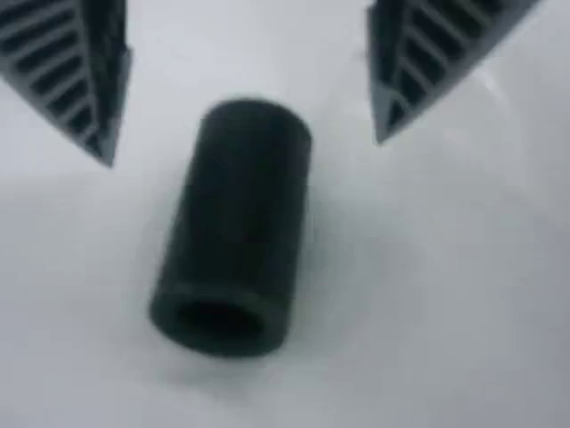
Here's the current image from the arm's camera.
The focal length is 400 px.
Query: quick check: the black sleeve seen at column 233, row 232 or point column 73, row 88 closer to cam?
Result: point column 73, row 88
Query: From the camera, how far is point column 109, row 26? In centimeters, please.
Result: 9.7
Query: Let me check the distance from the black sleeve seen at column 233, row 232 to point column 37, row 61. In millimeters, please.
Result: 69
